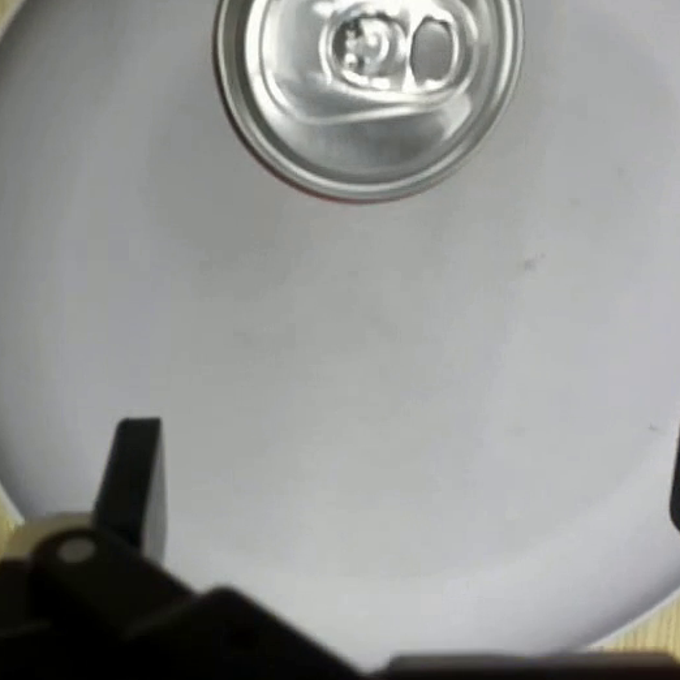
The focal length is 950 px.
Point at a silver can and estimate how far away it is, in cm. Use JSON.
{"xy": [369, 13], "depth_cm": 16.9}
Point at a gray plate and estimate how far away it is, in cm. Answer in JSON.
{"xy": [421, 362], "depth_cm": 29.4}
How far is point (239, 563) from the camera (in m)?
0.31
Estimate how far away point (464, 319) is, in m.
0.29
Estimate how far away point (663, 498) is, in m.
0.30
